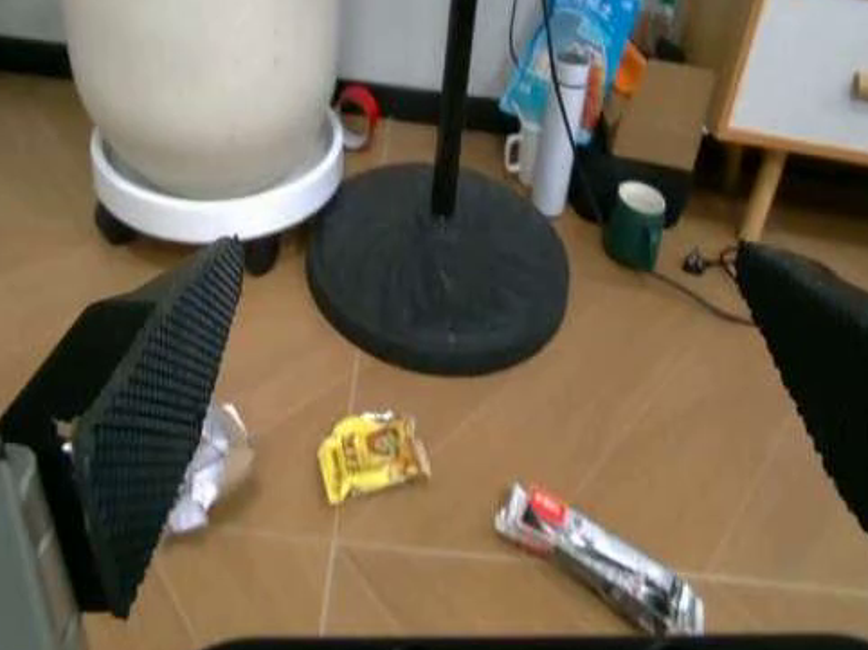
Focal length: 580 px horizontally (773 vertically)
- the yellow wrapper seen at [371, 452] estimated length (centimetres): 11.9
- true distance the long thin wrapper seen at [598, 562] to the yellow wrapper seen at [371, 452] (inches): 10.5
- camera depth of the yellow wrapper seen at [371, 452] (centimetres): 69.4
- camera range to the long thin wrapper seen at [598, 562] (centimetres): 60.6
